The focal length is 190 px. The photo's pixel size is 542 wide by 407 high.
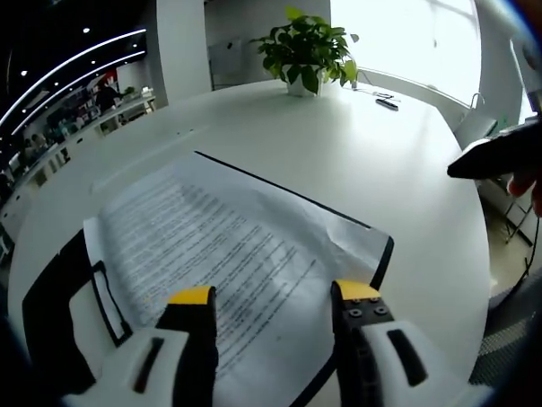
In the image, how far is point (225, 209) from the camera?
18.1cm

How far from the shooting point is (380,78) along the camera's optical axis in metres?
1.445

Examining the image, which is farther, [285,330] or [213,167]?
[213,167]

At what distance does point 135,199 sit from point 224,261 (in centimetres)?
15.9

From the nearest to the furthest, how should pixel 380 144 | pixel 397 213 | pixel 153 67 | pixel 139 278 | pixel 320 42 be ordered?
pixel 139 278, pixel 397 213, pixel 380 144, pixel 320 42, pixel 153 67

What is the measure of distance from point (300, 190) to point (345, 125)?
26.2 centimetres

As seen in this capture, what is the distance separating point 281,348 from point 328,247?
0.268ft

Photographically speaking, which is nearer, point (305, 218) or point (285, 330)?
point (285, 330)

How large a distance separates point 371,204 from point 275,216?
109 millimetres

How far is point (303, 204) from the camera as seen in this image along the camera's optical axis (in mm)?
177

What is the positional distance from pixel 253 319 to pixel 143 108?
431.6 centimetres

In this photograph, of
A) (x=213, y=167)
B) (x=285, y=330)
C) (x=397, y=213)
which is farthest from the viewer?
(x=213, y=167)

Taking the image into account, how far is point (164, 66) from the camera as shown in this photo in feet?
5.586

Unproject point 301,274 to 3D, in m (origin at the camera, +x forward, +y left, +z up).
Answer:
(0.126, -0.021, -0.050)

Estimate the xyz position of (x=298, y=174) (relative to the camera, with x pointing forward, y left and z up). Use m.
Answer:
(0.234, -0.034, 0.036)

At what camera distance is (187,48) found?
5.837 feet

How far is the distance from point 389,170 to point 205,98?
82.3 centimetres

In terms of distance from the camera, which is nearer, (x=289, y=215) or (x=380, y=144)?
(x=289, y=215)

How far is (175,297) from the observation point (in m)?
0.083

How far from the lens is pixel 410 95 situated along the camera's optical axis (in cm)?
132.5

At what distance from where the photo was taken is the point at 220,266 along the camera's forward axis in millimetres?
134

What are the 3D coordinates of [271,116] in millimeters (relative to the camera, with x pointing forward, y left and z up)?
(424, -1, 210)

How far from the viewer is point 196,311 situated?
7.4 cm
